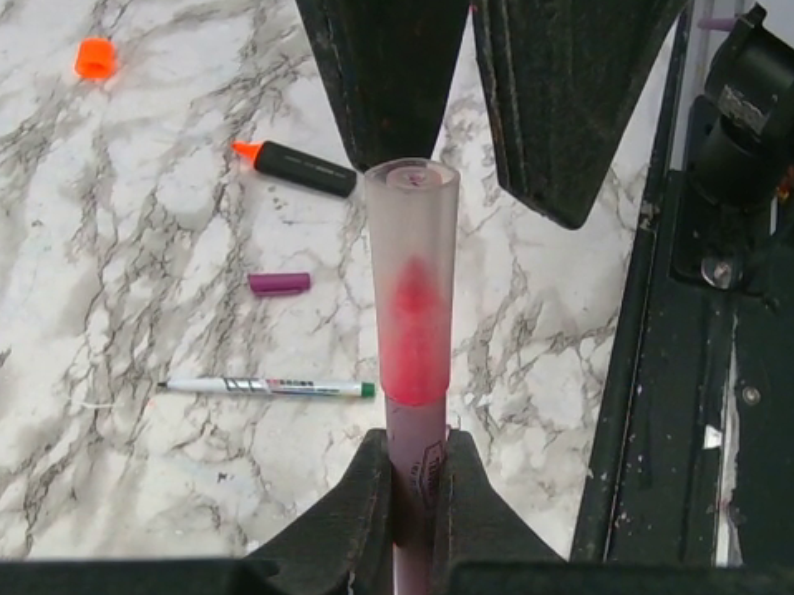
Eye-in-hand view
For which would a laser rangefinder at the camera measure a longer light flight time: the dull pink pen at (413, 431) or the white-grey pen at (267, 385)?
a: the white-grey pen
b: the dull pink pen

a

Which way does the white-grey pen at (267, 385) travel if it's shoved outward, away from the photo's middle, left or right?
a: right
b: left

b

If the arm drove the camera straight at either of the dull pink pen at (413, 431) or the magenta cap at (279, 285) at the same speed, which would leave more time to stop before impact?
a: the dull pink pen
b: the magenta cap

b

If the white-grey pen at (267, 385) and the dull pink pen at (413, 431) traded places, would the white-grey pen at (267, 385) then be on the left or right of the dull pink pen at (413, 431) in the photo?
a: right
b: left

a

Suppose the gripper picks items starting from the bottom of the frame and working up. Which of the pale pink cap at (410, 241) or the white-grey pen at (267, 385) does it pick first?
a: the pale pink cap
b: the white-grey pen

b

